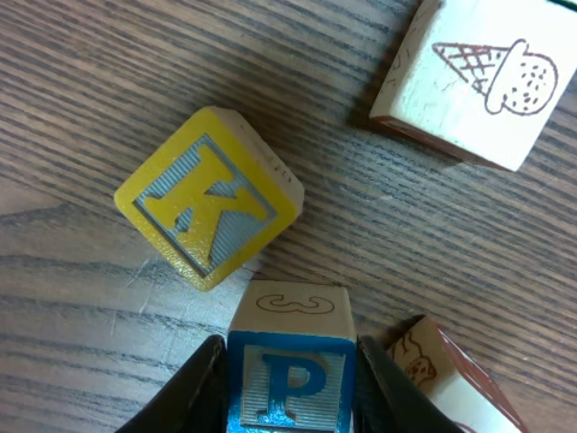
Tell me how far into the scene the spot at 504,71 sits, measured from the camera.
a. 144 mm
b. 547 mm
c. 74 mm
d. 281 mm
c
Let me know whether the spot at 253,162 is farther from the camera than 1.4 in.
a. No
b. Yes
b
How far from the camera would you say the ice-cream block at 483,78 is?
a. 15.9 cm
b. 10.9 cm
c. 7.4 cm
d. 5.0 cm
c
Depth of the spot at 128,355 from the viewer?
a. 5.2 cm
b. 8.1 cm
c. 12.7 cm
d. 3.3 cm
c
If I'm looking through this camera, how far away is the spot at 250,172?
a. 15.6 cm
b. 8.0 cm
b
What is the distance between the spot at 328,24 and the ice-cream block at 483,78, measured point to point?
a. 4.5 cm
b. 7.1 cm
a
